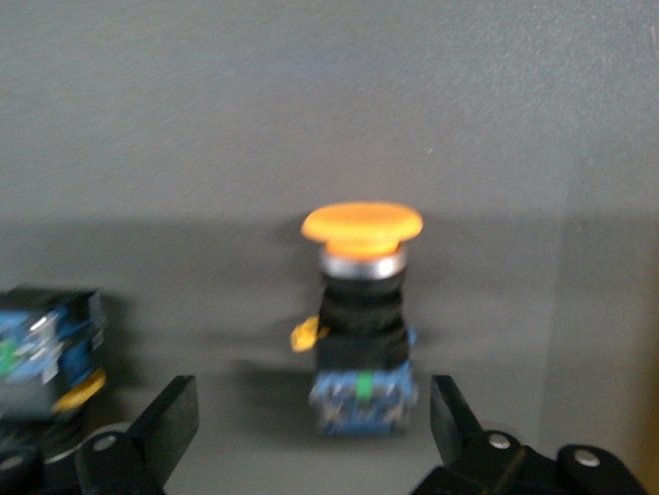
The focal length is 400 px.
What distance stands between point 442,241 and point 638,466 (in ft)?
0.46

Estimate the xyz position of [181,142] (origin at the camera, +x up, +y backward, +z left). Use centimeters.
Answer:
(4.0, -15.0, 5.7)

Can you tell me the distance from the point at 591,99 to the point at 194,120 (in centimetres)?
14.6

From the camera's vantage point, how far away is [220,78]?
14.5 cm

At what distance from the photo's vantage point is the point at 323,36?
14.1 cm

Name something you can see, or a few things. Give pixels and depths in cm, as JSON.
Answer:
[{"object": "yellow-capped button", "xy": [360, 309], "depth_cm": 13.9}]

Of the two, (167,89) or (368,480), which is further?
(368,480)

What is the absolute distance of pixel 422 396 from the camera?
173 millimetres

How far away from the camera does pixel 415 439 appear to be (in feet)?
0.58

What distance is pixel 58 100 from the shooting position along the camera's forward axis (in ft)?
0.48

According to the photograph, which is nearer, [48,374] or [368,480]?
[48,374]

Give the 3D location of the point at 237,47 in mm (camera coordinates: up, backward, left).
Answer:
(72, -142, 34)

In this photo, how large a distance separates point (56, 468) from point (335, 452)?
0.11 metres

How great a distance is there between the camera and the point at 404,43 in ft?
0.46

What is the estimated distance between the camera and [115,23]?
141mm

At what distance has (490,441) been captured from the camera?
10.3 cm

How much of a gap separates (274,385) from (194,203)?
0.276 feet
